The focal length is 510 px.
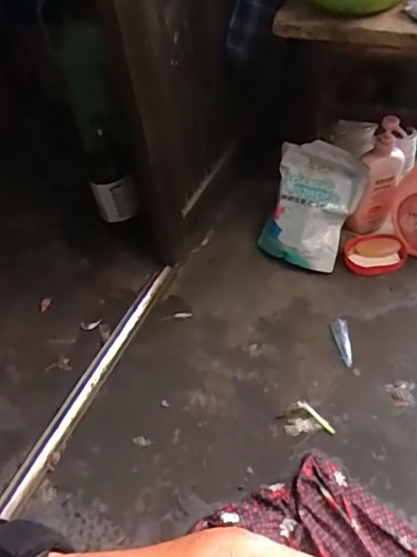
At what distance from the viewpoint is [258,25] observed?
0.984m

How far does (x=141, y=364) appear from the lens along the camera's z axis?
3.079 feet

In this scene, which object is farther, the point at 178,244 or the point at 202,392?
the point at 178,244

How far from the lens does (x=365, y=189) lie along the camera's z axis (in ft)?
3.130

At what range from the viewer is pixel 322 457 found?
793 mm

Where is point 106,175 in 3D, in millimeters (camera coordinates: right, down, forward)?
(-210, -213, 1051)

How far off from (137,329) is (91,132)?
402 millimetres

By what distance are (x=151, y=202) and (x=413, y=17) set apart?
0.573m

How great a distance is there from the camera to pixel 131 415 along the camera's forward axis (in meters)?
0.878

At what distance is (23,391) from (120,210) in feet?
1.312

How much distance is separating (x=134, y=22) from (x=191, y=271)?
0.505m

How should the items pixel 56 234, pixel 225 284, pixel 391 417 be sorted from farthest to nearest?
pixel 56 234, pixel 225 284, pixel 391 417

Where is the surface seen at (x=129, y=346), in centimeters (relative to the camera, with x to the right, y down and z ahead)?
(-14.4, 12.4, 94.9)

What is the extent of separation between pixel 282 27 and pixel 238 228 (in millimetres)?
439

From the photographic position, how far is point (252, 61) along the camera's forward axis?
1031mm

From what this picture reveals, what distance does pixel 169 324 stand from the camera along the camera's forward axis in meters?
0.982

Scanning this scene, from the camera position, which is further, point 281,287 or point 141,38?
point 281,287

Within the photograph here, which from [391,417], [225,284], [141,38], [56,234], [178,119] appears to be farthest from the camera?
[56,234]

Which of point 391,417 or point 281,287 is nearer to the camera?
point 391,417

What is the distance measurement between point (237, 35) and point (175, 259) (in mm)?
464

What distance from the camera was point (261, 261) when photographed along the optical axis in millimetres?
1060

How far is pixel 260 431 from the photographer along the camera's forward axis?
2.722 ft

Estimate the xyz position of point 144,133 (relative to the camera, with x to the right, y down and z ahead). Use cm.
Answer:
(-11.6, -26.3, 91.6)
